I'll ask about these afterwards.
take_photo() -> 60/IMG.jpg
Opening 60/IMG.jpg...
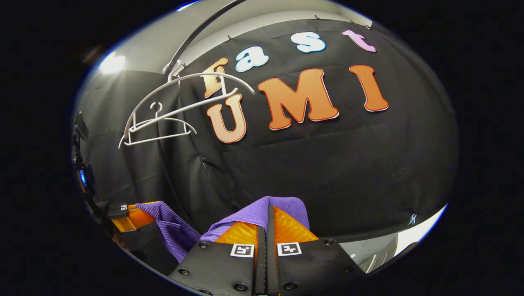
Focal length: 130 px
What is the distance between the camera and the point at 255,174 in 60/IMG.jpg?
It's about 0.859 m away.
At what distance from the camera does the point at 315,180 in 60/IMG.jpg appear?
It's about 0.712 m away.
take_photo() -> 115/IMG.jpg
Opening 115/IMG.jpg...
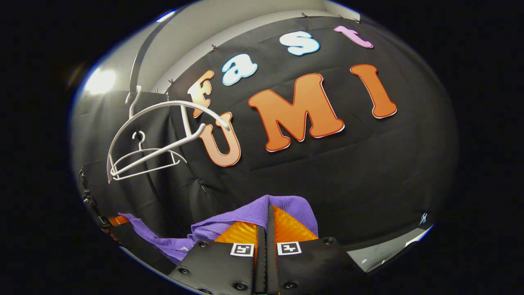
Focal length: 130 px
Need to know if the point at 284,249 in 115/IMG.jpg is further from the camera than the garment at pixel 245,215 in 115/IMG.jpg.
No
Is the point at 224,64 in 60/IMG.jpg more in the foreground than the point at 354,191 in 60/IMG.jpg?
No
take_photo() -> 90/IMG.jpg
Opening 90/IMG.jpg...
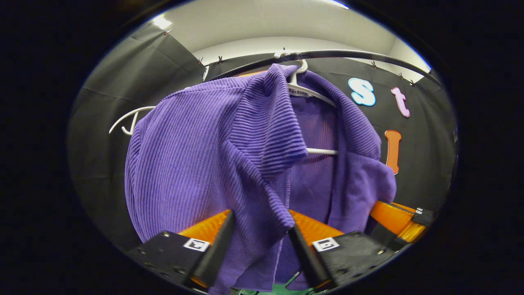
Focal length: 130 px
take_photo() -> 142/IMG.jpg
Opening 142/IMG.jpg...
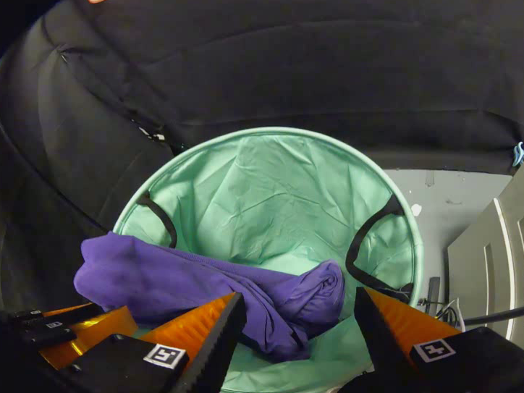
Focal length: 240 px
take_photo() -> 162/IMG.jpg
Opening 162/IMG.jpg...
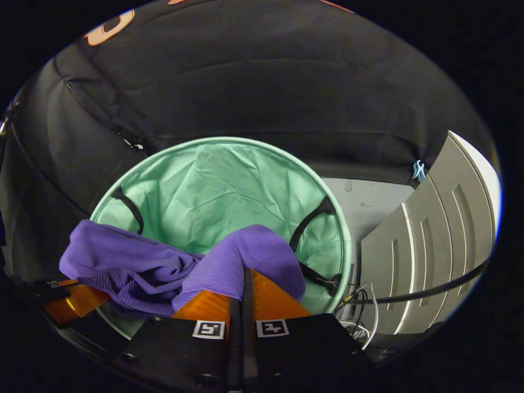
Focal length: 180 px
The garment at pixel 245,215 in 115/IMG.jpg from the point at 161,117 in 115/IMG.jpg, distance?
I'd say 1.176 m.
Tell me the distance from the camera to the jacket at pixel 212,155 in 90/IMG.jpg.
It's roughly 0.115 m from the lens.
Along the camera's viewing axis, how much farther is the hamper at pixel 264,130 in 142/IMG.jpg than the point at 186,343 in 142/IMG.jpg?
About 0.246 m further away.
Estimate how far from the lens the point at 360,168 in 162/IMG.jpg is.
Around 0.842 m.
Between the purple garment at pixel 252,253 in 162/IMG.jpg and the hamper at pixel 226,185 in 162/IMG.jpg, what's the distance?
That's roughly 0.251 m.
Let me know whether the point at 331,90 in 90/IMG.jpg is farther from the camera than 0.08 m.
Yes
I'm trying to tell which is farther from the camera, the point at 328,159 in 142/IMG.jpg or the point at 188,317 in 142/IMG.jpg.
The point at 328,159 in 142/IMG.jpg.
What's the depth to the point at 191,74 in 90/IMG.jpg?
Somewhere near 0.706 m.
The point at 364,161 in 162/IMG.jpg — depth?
The depth is 0.801 m.
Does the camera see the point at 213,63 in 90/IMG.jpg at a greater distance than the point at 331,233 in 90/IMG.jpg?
Yes
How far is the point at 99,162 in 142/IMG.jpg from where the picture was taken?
I'd say 0.701 m.
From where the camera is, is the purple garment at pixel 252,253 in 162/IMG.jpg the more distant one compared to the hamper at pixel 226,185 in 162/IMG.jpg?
No
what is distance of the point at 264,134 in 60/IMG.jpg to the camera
It's 0.765 m away.
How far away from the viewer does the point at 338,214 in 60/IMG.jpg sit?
The depth is 0.683 m.
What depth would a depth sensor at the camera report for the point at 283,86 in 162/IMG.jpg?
Looks like 0.515 m.
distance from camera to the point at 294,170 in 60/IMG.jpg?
Looks like 0.747 m.
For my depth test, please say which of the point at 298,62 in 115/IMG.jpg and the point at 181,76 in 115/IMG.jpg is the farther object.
The point at 181,76 in 115/IMG.jpg lies farther out.
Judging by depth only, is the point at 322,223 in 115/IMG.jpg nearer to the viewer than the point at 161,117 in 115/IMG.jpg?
Yes
